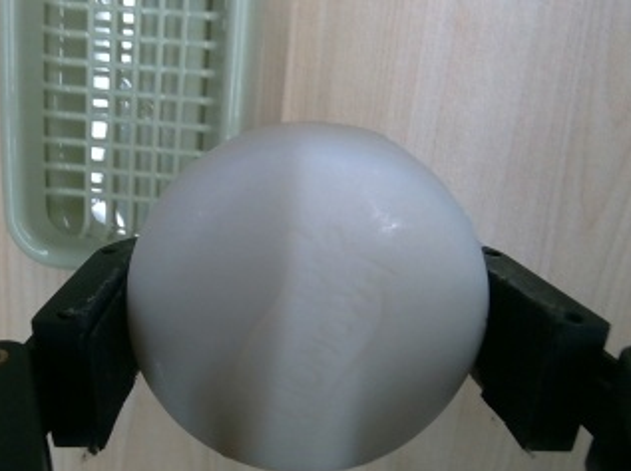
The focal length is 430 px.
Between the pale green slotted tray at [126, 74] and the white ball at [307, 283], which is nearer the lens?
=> white ball
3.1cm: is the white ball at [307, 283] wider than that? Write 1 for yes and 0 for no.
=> 1
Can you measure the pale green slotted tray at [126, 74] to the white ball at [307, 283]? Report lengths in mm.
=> 130
